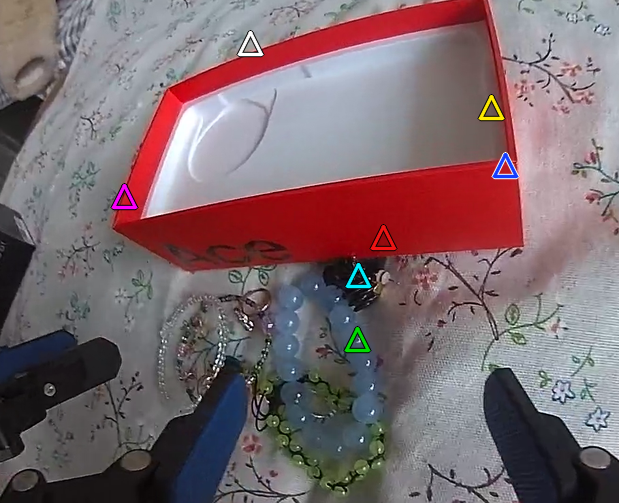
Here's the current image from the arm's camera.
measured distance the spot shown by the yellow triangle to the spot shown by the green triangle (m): 0.11
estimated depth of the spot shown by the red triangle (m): 0.16
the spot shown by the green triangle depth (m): 0.18
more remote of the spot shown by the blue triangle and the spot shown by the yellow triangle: spot shown by the yellow triangle
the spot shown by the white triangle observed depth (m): 0.29
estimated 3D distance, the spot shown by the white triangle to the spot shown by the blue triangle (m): 0.25
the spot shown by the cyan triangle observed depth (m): 0.18
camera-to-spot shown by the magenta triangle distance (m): 0.20
